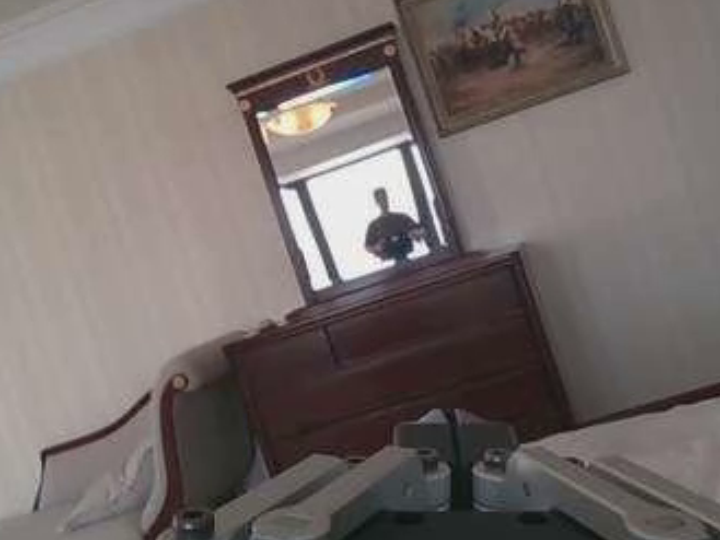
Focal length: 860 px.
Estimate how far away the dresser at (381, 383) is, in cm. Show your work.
Actual size ≈ 113.1 cm
Edges: (253, 424), (543, 332)
Size in pixels = sqrt((543 - 253)^2 + (424 - 332)^2) = 304 px
Distance = focal length * actual size / size in pixels = 860 * 113.1 / 304 = 320.0 cm
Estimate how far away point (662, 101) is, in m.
3.378
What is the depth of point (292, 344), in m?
3.181
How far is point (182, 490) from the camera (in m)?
3.012
